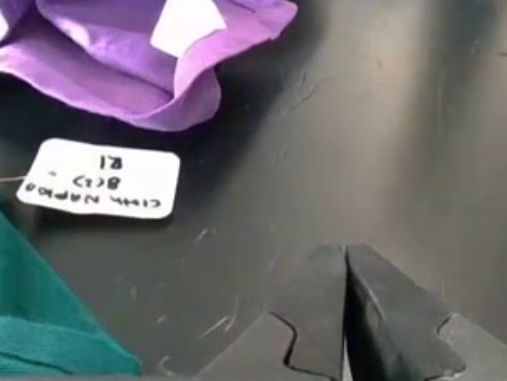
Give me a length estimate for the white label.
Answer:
0.050 meters
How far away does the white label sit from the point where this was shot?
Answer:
0.189 meters
